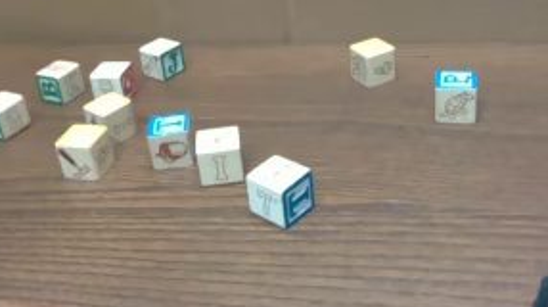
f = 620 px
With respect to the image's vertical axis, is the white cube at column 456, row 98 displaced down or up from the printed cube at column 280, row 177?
up
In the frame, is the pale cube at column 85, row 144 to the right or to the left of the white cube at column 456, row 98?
left
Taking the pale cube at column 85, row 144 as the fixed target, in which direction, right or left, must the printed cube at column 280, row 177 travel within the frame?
left
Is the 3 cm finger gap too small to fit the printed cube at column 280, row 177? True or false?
true
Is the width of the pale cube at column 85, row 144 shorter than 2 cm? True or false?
false
